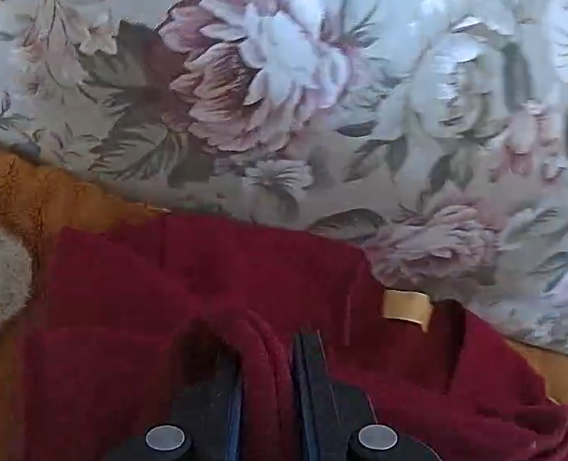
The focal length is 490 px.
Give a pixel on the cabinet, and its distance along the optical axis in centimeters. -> I can't tell, because I don't see any cabinet.
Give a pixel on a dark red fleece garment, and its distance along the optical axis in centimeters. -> <128, 313>, 15.3 cm
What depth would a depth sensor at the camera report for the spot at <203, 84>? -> About 19.1 cm.
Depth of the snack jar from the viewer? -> I don't see any snack jar in this image.
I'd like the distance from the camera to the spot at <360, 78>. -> About 20.0 cm.
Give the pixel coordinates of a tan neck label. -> <407, 306>
